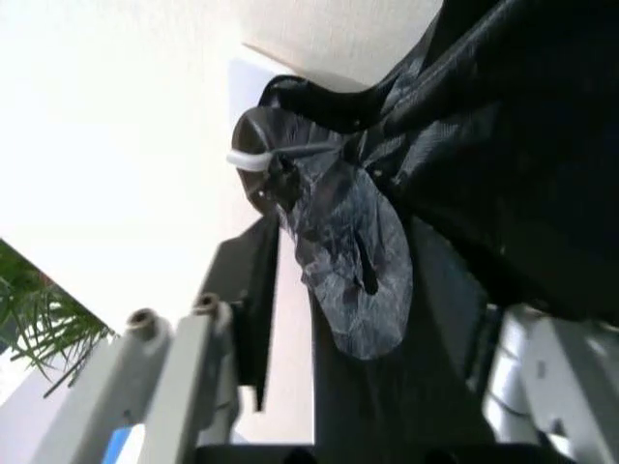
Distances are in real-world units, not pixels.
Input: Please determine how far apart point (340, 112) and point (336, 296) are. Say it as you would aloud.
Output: seven centimetres
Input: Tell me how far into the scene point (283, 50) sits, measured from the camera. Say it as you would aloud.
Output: sixteen centimetres
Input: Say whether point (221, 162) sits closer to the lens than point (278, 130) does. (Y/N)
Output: N
